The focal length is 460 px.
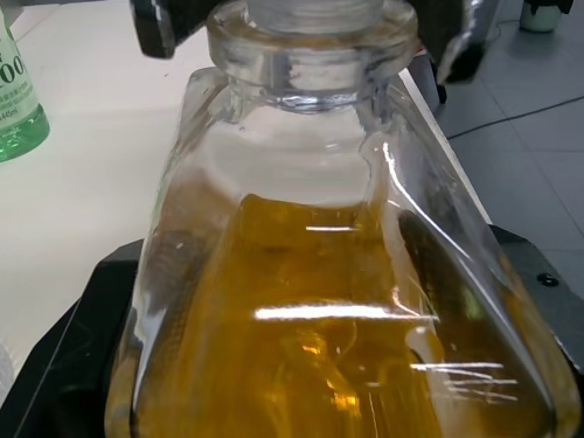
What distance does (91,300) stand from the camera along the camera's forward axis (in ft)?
0.22

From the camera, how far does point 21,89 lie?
282mm

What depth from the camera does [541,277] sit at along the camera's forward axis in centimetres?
7.3

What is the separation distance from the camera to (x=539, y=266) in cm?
7.4

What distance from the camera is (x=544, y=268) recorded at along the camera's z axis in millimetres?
75

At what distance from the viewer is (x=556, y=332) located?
0.220ft

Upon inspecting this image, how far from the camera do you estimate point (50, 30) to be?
48.1 cm

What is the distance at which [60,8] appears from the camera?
0.54 metres

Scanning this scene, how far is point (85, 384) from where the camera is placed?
5.8 centimetres
